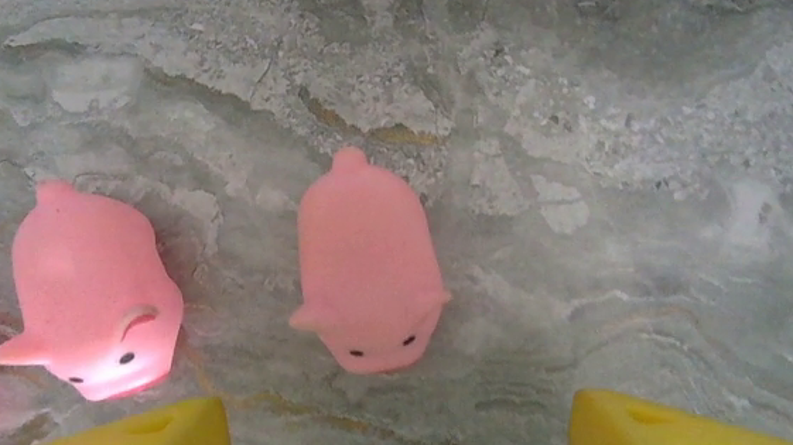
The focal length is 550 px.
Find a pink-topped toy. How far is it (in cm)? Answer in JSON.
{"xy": [101, 303], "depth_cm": 11.3}
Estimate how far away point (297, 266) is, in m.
0.138
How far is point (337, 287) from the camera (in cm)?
11.2
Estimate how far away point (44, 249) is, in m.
0.115
